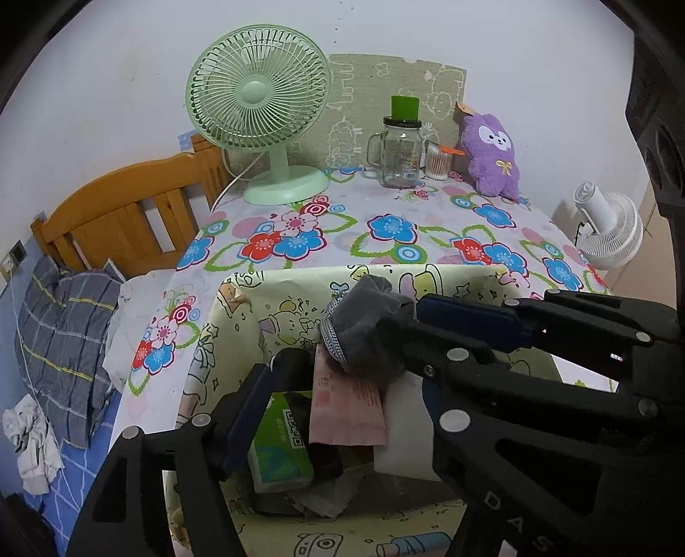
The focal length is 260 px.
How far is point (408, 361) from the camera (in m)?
0.09
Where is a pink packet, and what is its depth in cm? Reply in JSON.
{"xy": [346, 416], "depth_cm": 12.9}
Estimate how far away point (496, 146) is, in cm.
43.5
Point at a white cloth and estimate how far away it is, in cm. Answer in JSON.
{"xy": [141, 292], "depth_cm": 43.1}
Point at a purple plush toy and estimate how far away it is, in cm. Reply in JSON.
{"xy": [493, 167], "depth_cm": 44.8}
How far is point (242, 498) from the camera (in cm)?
11.5
